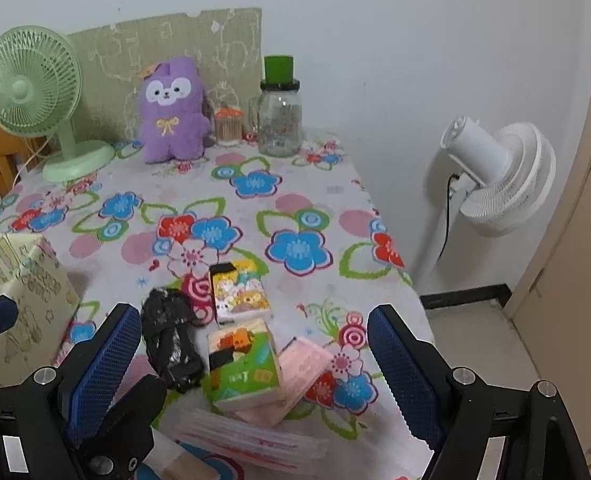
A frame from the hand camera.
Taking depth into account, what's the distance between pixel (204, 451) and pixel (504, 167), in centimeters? approx. 72.4 cm
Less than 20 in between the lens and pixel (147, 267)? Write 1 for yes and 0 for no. 1
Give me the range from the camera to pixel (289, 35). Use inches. approx. 22.7 in
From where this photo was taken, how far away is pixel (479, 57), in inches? approx. 24.5 in
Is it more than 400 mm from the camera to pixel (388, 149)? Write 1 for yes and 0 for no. 1
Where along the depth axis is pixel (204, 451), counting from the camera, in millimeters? approx. 205 mm
